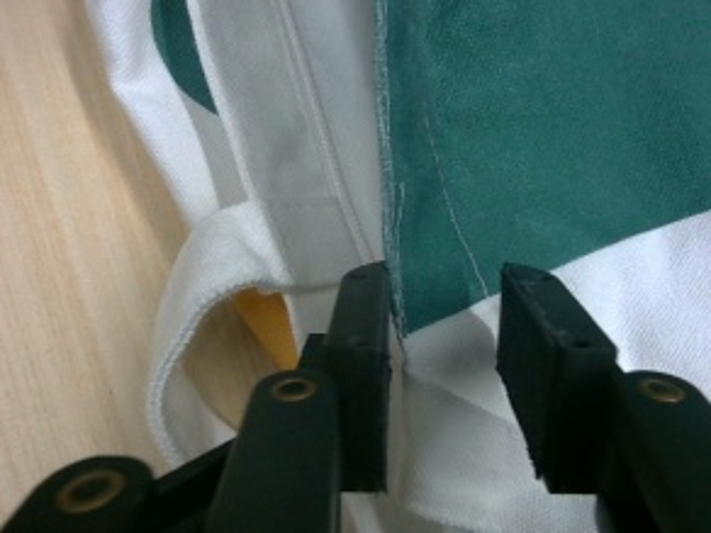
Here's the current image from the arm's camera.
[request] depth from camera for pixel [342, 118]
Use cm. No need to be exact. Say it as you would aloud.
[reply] fifteen centimetres
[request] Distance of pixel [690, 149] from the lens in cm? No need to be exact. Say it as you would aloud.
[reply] twelve centimetres
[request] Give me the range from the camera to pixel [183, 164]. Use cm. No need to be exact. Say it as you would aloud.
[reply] thirteen centimetres
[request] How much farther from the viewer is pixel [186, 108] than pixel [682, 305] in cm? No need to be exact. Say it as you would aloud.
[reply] two centimetres
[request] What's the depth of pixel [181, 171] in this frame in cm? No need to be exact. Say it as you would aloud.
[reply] thirteen centimetres
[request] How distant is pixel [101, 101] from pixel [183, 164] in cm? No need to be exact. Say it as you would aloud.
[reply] four centimetres
